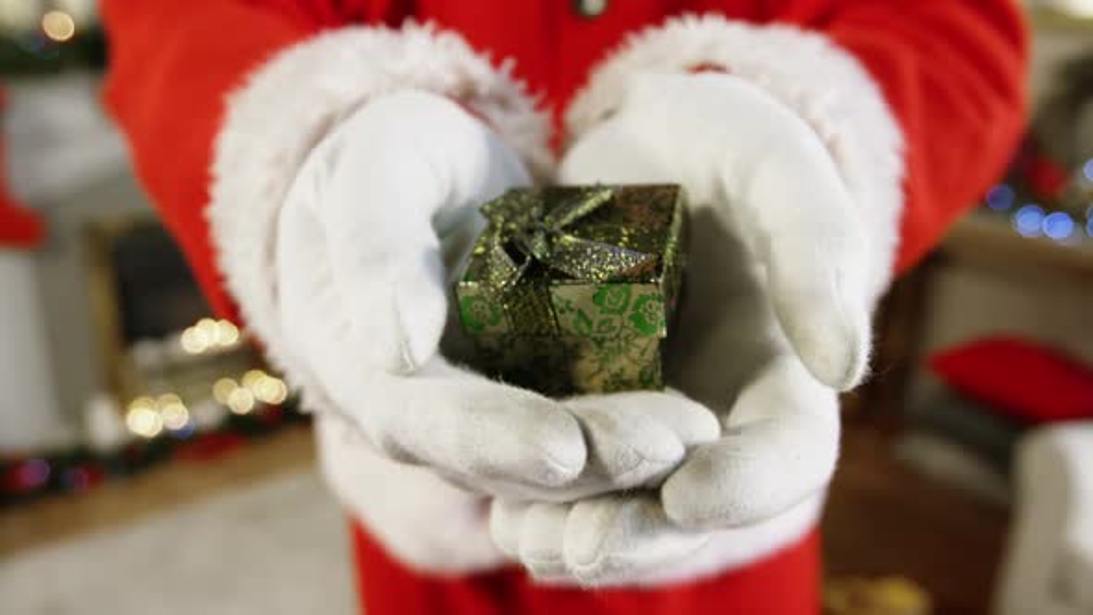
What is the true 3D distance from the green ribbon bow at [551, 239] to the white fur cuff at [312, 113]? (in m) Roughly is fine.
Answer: 0.09 m
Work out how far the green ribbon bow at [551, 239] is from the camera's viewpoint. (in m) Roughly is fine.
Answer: 0.36 m
